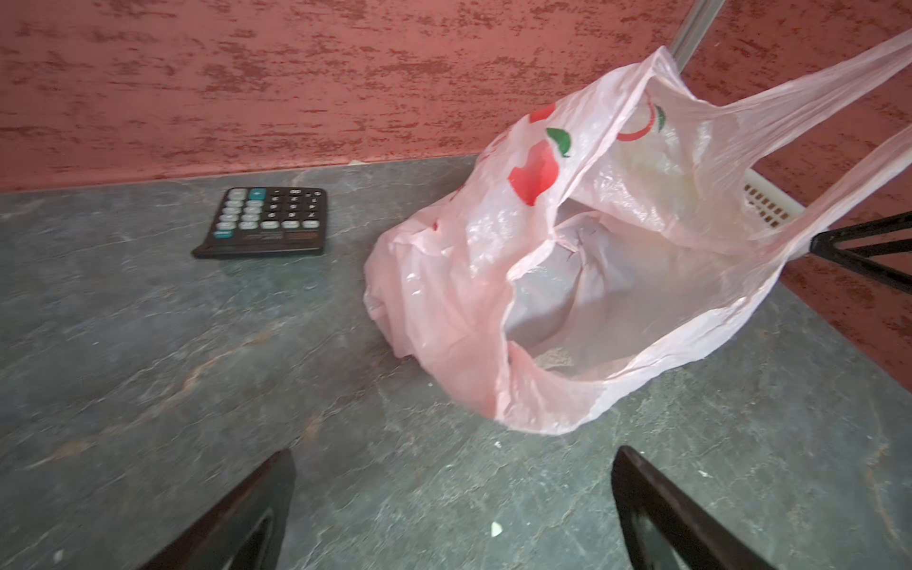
In the direction the gripper is pointing, how far off is the black calculator @ (269, 222)? Answer in centimeters. Just the number.
=> 29.7
need to line the fingers up with the black calculator @ (269, 222), which way, left or right?
=> left
